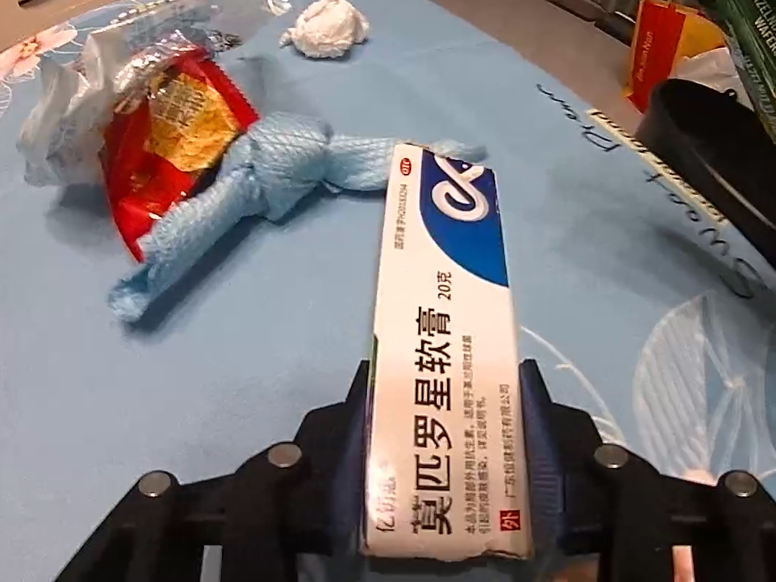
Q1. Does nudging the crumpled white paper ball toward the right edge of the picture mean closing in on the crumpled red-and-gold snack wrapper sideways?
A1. no

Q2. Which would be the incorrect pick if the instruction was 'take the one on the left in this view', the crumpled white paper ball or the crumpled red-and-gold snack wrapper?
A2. the crumpled white paper ball

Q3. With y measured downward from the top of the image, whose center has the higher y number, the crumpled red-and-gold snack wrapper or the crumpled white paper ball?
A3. the crumpled red-and-gold snack wrapper

